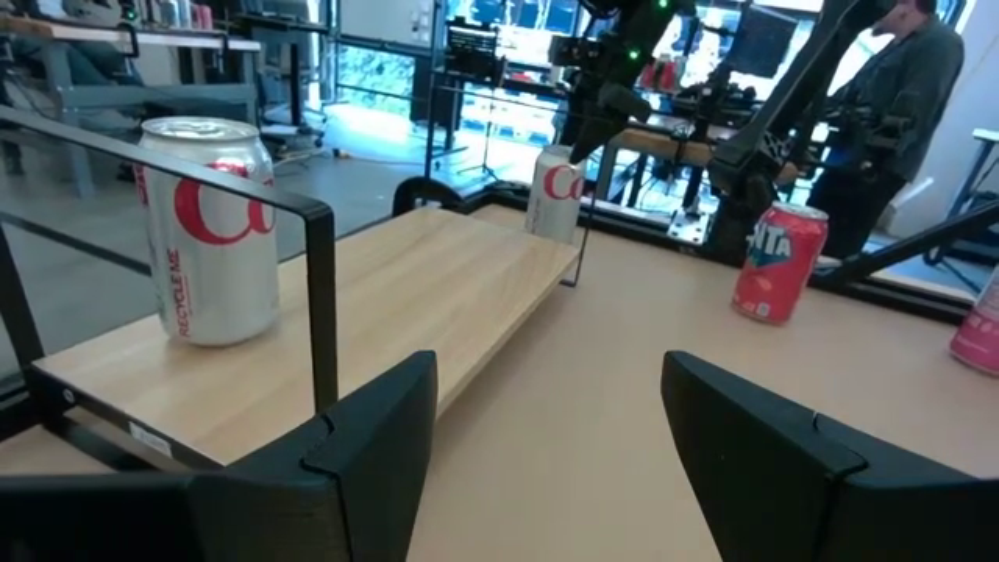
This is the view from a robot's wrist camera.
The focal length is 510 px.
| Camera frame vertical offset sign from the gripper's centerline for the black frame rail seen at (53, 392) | down |
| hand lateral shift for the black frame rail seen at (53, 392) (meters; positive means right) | -0.257 |
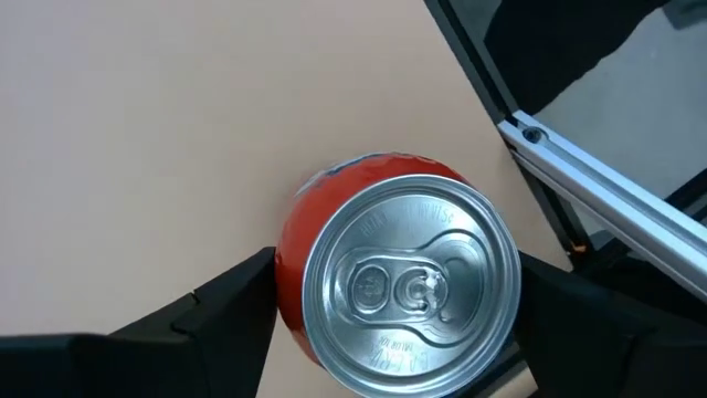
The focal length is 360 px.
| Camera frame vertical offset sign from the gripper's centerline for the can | up |
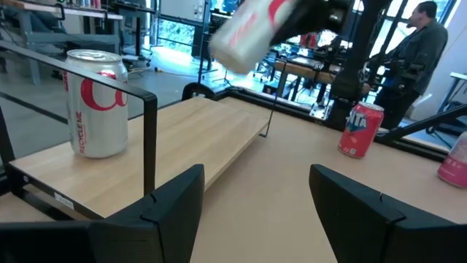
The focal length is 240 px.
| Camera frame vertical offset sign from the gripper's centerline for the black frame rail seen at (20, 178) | down |
